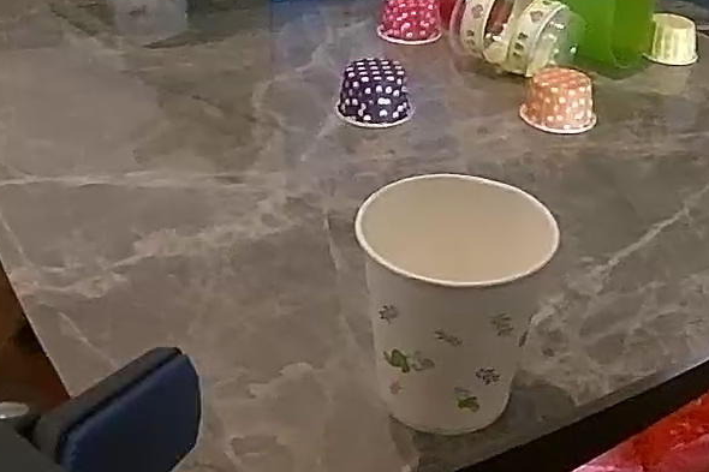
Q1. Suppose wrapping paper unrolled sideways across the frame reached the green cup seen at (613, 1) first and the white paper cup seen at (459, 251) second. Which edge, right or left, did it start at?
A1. right

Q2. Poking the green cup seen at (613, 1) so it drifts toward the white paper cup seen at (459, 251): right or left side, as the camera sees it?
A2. right

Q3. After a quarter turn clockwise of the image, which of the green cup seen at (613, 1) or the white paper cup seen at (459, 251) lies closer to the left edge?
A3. the white paper cup

